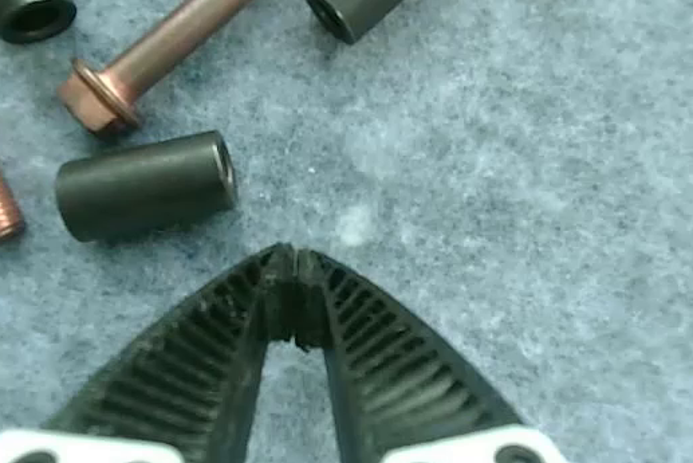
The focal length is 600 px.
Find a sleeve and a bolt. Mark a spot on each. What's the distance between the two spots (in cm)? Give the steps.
Sleeve: at (142, 184), depth: about 12.4 cm
Bolt: at (196, 11), depth: about 13.6 cm
Offset in the image plane: about 3.9 cm
Depth offset = 13.6 - 12.4 = 1.2 cm
Distance = sqrt(offset in the image plane^2 + depth offset^2) = sqrt(3.9^2 + 1.2^2) = 4.1 cm
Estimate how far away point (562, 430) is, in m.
0.132
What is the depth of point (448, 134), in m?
0.141
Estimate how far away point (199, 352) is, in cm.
9.2
